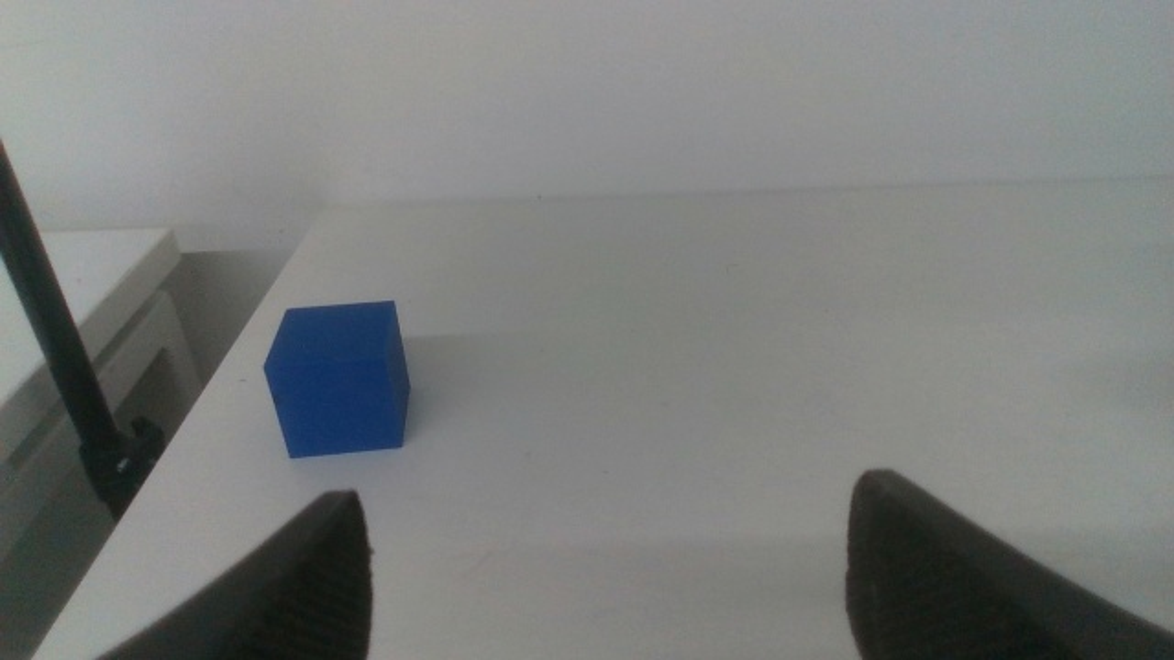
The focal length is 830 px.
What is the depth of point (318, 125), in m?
0.605
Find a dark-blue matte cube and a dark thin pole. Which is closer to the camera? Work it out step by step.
Dark-blue matte cube: pixel (336, 365), depth ≈ 36.1 cm
Dark thin pole: pixel (26, 259), depth ≈ 42.6 cm
Compare the depths: 36.1 < 42.6
Answer: dark-blue matte cube
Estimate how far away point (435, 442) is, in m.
0.391
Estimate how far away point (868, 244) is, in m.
0.548
